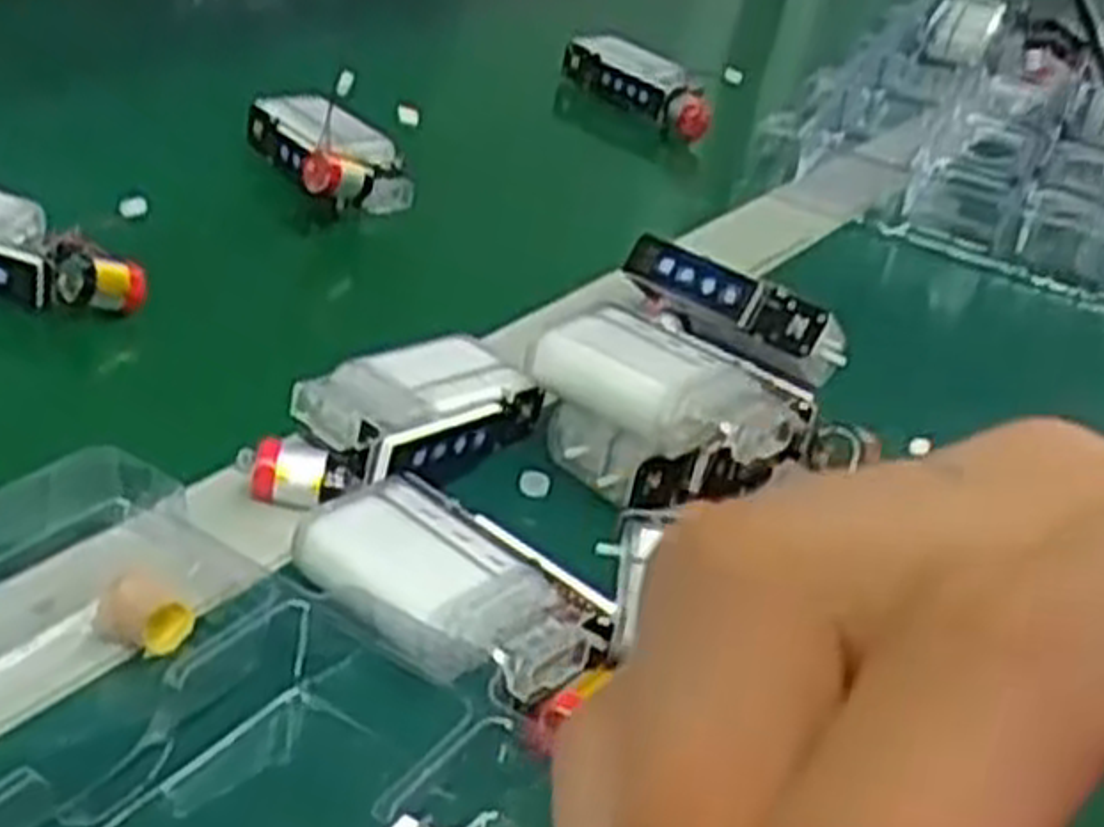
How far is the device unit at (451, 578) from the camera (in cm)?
33.8
